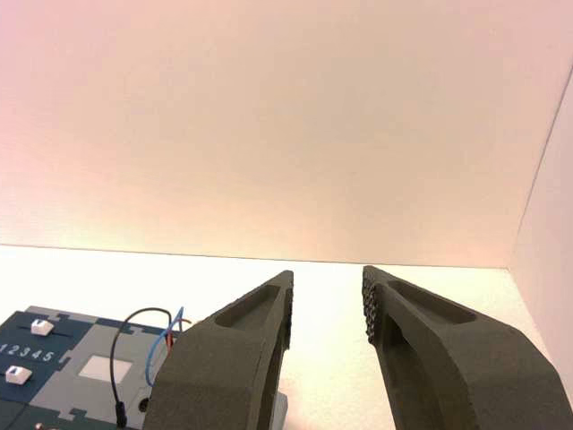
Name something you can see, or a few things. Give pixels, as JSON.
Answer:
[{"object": "dark socket", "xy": [145, 404]}]

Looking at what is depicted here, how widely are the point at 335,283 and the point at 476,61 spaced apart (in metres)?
0.366

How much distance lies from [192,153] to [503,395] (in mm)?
549

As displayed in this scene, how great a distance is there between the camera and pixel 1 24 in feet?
1.706

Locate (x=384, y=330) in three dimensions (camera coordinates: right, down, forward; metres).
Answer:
(0.030, 0.036, 0.116)

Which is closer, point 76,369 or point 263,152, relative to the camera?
point 76,369

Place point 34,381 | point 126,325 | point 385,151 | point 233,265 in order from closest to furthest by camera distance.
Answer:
point 34,381 < point 126,325 < point 385,151 < point 233,265

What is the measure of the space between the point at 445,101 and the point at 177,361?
1.646 feet

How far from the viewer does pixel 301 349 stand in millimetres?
503

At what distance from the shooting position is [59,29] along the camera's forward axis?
0.510 m

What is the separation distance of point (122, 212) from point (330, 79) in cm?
40.5

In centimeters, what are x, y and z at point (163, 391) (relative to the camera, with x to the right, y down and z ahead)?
(-2.2, 3.2, 6.9)

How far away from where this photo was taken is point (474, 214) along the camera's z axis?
0.556 meters

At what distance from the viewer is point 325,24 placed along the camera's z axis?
0.460 meters

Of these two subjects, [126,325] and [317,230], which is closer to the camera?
[126,325]

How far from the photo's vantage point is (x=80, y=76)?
539 mm

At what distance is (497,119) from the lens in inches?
19.12

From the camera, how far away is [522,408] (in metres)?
0.068
